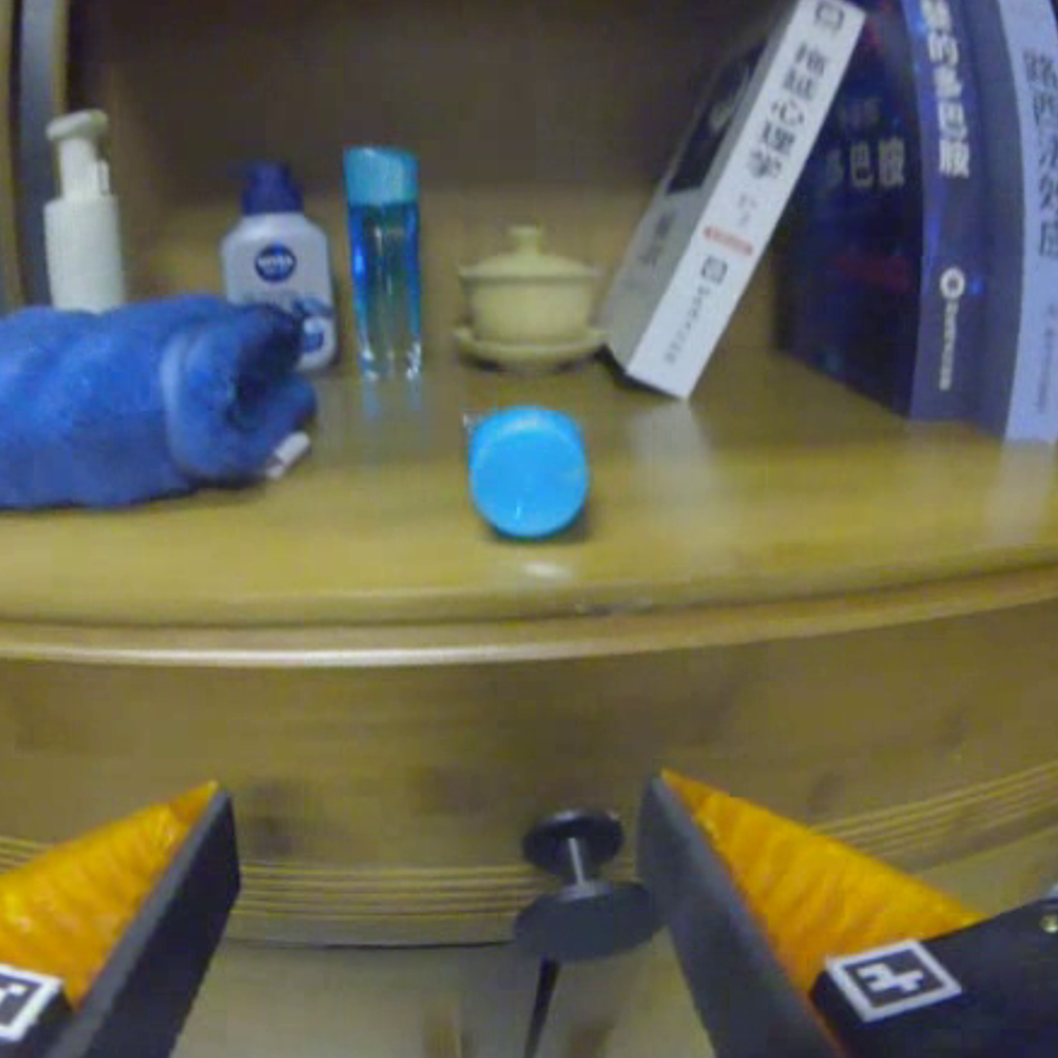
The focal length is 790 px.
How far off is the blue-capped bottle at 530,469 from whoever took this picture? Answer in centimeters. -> 19.6 cm
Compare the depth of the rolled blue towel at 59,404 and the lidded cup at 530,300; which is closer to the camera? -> the rolled blue towel
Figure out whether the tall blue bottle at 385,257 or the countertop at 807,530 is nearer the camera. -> the countertop
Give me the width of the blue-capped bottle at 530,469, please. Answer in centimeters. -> 3.0 cm
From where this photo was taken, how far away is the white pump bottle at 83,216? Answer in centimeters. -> 36.5 cm
